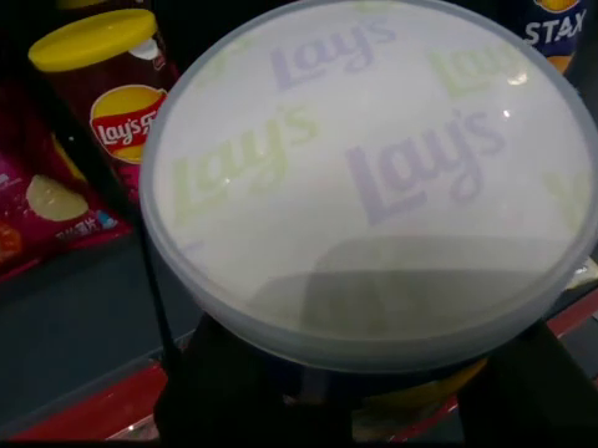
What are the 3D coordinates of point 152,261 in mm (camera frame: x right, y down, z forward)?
(-141, 37, 407)

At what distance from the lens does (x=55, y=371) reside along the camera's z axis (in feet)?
1.098

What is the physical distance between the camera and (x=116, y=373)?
319mm

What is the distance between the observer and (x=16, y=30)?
0.448 m

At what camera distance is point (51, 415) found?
30.8 cm

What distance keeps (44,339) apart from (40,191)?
0.465 feet

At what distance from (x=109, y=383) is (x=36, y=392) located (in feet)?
0.189

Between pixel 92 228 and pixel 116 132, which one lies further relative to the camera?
pixel 92 228

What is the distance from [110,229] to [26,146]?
11.3 centimetres

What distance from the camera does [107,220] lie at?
446mm

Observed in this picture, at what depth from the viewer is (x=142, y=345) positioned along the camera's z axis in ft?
1.093

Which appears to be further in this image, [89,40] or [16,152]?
[16,152]

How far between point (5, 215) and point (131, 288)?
138 millimetres

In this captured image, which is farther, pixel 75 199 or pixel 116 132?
pixel 75 199

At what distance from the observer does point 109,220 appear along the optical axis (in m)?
0.447

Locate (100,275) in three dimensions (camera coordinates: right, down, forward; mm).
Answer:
(-192, 50, 410)

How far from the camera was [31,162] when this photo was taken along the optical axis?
1.396 ft
